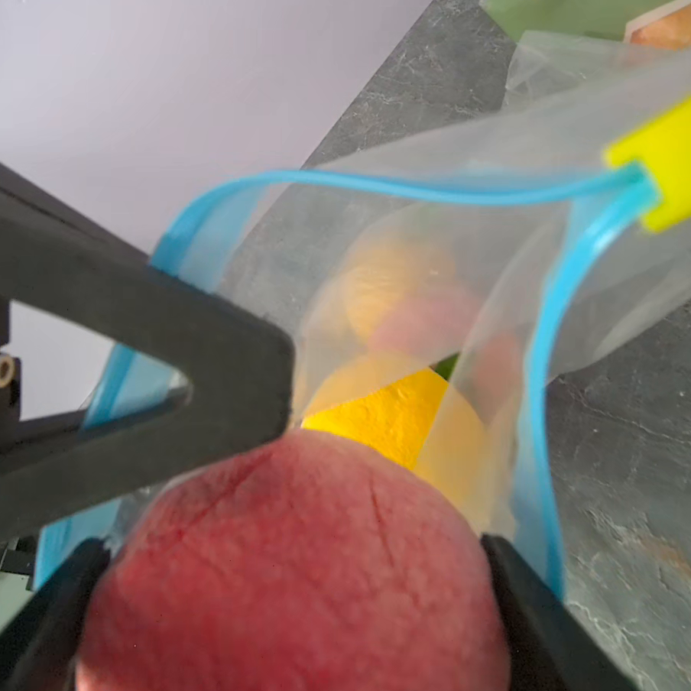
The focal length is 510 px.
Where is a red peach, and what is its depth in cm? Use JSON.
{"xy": [293, 596], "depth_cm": 6.9}
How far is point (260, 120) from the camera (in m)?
0.572
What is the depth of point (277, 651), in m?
0.065
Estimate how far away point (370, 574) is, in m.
0.071
